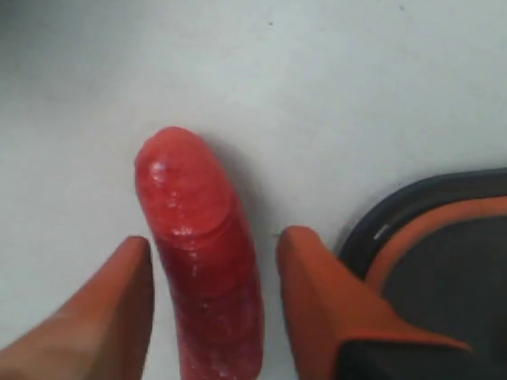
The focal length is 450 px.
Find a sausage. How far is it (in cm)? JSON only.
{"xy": [185, 193], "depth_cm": 11.9}
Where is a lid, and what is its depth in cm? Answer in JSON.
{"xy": [443, 282], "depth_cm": 16.6}
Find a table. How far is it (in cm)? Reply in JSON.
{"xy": [290, 57], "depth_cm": 14.3}
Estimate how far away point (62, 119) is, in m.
0.14
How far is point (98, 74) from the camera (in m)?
0.14
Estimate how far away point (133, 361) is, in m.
0.10
